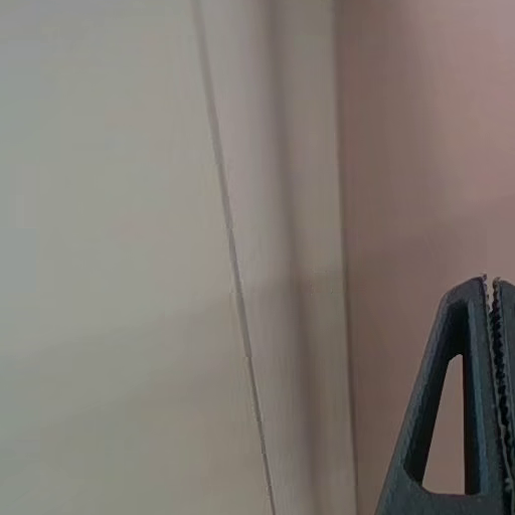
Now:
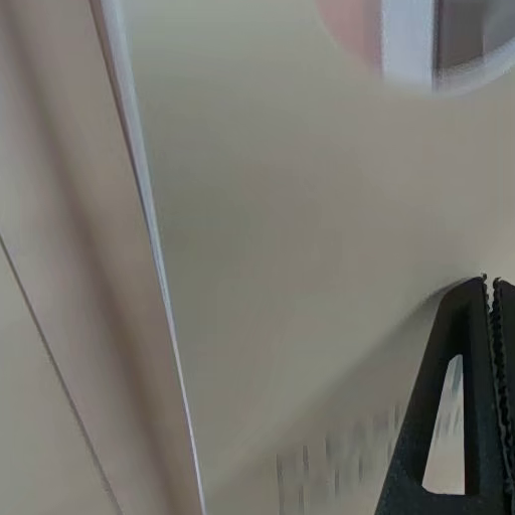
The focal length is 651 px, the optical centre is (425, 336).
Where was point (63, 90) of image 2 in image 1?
[302, 180]
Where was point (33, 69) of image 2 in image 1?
[285, 164]
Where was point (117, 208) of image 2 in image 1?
[323, 281]
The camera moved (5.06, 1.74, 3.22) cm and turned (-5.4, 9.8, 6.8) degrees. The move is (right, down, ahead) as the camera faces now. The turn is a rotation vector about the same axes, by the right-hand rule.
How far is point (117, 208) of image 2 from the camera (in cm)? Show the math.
Same point in image 1: (323, 281)
Lens distortion: small
Without the rotation = (323, 281) rotated by (5.4, -9.8, -6.8) degrees = (193, 235)
Parallax in x = 193 - 117 = 76 px
Pixels from centre = 193 - 425 = -232 px
Depth = (focal length * move right - pixels from centre * move ahead) / parallax = (651 * 5.06 - (-232) * 3.22) / 76 = (3294.06 - (-747.04)) / 76 = 4041.1 / 76 = 53.2 cm
